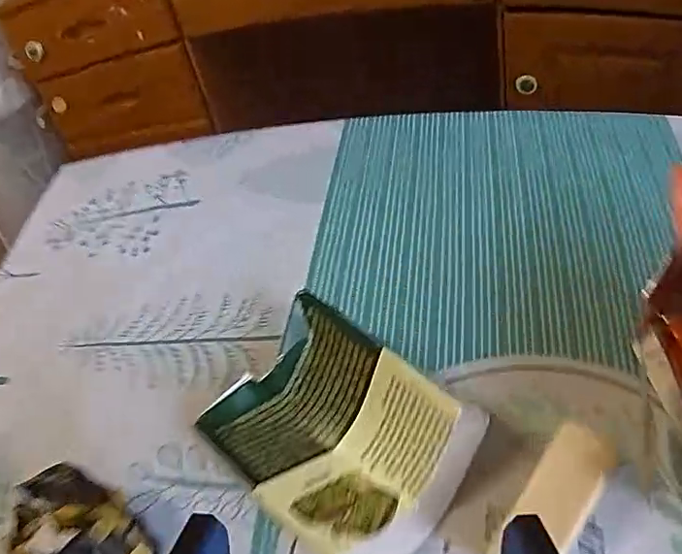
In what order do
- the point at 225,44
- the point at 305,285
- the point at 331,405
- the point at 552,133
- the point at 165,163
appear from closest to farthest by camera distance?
1. the point at 331,405
2. the point at 305,285
3. the point at 552,133
4. the point at 165,163
5. the point at 225,44

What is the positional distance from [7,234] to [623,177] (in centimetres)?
129.1

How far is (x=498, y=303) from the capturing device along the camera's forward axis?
0.292 m

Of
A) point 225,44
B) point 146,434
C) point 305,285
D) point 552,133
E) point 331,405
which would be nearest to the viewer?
point 331,405

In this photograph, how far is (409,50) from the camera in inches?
36.60

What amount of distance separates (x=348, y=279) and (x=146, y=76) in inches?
34.78

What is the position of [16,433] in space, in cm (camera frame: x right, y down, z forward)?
(-18.7, 8.3, 29.7)

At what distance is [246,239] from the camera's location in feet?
1.189

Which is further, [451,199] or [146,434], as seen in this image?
[451,199]

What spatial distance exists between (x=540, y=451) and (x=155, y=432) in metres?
0.182

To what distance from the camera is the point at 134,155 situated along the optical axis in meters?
0.467

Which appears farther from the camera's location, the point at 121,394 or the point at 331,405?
the point at 121,394

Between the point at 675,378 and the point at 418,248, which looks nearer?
the point at 675,378

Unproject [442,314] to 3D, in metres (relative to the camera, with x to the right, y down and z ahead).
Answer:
(0.050, 0.018, 0.293)

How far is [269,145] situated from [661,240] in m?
0.273

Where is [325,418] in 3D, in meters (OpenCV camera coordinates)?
(-0.006, 0.057, 0.237)

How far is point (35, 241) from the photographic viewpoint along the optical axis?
42.2cm

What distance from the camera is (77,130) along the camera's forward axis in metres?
1.135

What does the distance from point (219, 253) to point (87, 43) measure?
2.787ft

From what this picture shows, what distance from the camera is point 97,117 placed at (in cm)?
110.8

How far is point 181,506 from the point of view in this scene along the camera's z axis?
24.8 cm

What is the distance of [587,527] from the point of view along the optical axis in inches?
8.12

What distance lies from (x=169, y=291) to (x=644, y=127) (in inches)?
13.11
